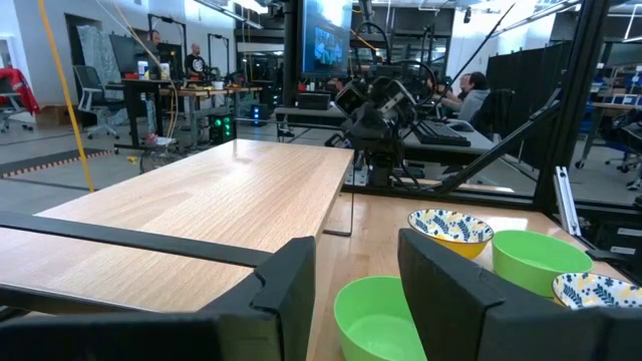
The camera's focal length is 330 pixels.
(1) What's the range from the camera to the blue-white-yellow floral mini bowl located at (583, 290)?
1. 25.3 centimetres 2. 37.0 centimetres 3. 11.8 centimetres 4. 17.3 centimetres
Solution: 2
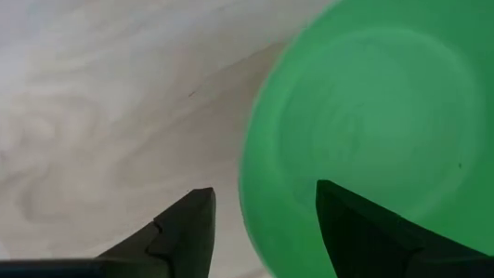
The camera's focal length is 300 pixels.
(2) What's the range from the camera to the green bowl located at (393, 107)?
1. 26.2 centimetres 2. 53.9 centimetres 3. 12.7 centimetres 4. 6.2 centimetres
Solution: 3
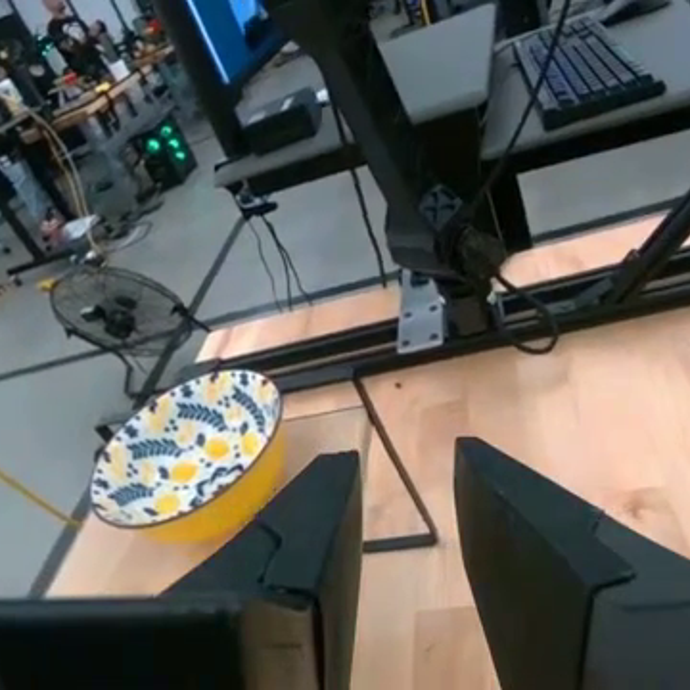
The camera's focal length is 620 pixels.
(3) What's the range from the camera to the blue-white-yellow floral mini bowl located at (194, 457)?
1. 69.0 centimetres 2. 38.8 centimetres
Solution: 2
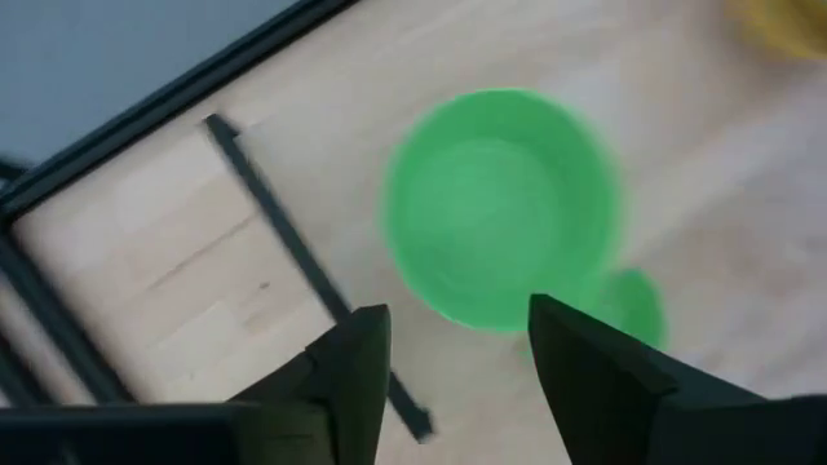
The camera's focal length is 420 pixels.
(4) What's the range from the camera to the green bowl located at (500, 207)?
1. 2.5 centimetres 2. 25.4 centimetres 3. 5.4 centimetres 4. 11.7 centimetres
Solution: 2
